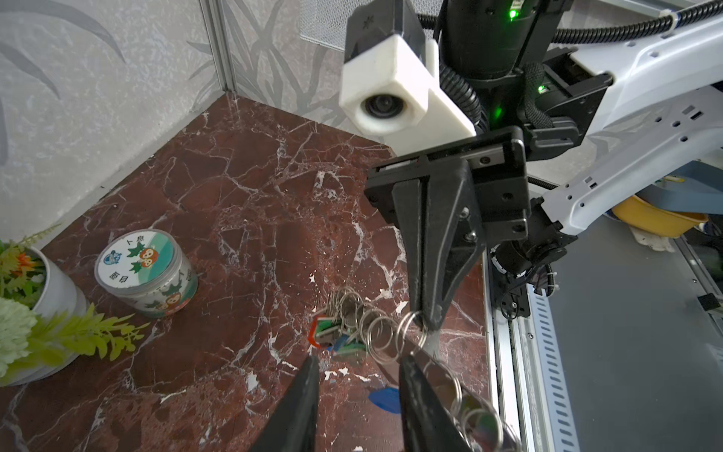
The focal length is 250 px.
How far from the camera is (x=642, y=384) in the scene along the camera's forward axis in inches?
16.93

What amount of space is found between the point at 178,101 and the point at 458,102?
27.30 inches

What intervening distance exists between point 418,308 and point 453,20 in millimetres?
172

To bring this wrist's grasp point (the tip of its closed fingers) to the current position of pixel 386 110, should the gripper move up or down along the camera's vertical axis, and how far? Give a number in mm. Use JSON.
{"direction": "up", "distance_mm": 101}

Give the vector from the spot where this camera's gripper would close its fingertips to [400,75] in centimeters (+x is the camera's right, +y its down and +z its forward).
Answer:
(1.7, -10.5, 0.5)

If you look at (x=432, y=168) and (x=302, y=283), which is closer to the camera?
(x=432, y=168)

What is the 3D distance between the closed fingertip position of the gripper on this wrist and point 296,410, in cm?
3.1

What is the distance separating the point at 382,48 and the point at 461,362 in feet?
1.40

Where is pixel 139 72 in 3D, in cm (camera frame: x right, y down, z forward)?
(-43.0, -27.8, 49.5)

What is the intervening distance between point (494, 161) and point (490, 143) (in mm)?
10

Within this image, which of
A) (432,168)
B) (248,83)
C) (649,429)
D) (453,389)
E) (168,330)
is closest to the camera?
(453,389)

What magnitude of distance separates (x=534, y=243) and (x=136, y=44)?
2.572 feet

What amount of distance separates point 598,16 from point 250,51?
74.4 centimetres

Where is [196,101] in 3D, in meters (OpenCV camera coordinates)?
(-0.414, -0.292, 0.640)

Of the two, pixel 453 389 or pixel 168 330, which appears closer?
pixel 453 389

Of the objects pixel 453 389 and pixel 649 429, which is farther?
pixel 649 429

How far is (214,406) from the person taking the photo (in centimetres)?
31.5

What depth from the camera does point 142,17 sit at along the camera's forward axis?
0.47 m

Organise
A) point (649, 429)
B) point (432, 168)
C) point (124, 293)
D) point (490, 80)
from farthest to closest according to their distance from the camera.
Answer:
1. point (649, 429)
2. point (124, 293)
3. point (490, 80)
4. point (432, 168)

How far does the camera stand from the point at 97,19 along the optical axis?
0.41 m

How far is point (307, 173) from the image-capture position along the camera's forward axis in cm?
56.7

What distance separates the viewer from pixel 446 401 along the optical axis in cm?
11.0

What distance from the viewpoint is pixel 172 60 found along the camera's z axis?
556 millimetres

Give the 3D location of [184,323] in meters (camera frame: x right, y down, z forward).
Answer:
(-0.249, 0.130, 0.360)

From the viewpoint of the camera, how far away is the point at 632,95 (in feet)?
0.69

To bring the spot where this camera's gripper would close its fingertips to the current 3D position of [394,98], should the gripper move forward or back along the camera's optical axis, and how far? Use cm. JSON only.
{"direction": "forward", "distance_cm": 1.7}

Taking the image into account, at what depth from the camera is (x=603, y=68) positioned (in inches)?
8.15
